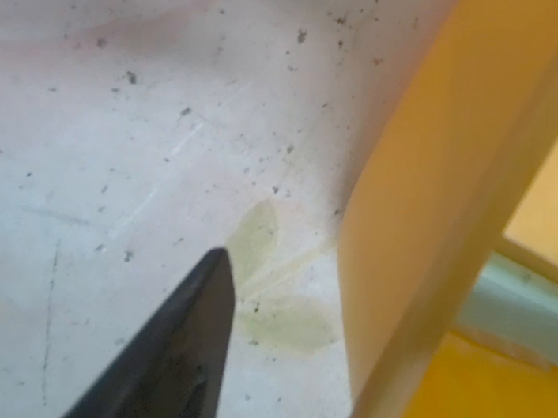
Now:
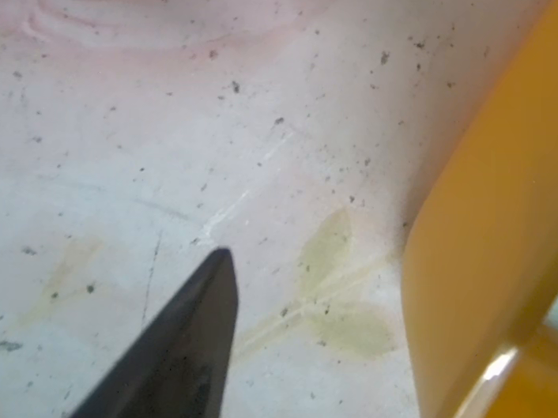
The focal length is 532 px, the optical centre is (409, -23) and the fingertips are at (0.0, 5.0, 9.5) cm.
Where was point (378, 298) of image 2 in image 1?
[312, 291]
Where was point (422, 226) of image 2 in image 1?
[353, 211]
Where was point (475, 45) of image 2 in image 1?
[402, 17]
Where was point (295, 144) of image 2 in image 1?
[207, 136]
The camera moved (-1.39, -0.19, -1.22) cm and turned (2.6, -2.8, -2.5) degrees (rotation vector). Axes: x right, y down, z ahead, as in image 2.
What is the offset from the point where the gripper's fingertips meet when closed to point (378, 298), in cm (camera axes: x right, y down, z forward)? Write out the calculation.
Match in image 1: (312, 291)
Lens distortion: small
Corrected for the turn = (312, 291) rotated by (-2.6, 2.8, 2.5) degrees = (322, 318)
Disparity in x = 322 - 378 = -56 px
Pixels from centre = 322 - 409 = -87 px
Depth = (focal length * move right - pixels from centre * move ahead) / disparity = (532 * (-1.39) - (-87) * (-1.22)) / (-56) = (-739.48 - 106.14) / (-56) = -845.62 / (-56) = 15.1 cm
Right of the camera ~ -0.9 cm
Down from the camera ~ 8.6 cm
From the fingertips = (right, down, depth) - fingertips = (-0.9, 8.6, 15.1) - (0.0, 5.0, 9.5) = (-0.9, 3.6, 5.6) cm
Would the fingertips close on that exact spot? no
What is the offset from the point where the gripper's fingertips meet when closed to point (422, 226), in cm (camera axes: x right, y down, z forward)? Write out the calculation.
Match in image 1: (353, 211)
Lens distortion: small
Corrected for the turn = (353, 211) rotated by (-2.6, 2.8, 2.5) degrees = (367, 237)
Disparity in x = 367 - 422 = -55 px
Pixels from centre = 367 - 409 = -42 px
Depth = (focal length * move right - pixels from centre * move ahead) / disparity = (532 * (-1.39) - (-42) * (-1.22)) / (-55) = (-739.48 - 51.24) / (-55) = -790.72 / (-55) = 14.4 cm
Right of the camera ~ 0.3 cm
Down from the camera ~ 6.3 cm
From the fingertips = (right, down, depth) - fingertips = (0.3, 6.3, 14.4) - (0.0, 5.0, 9.5) = (0.3, 1.3, 4.9) cm
Would the fingertips close on that exact spot? no
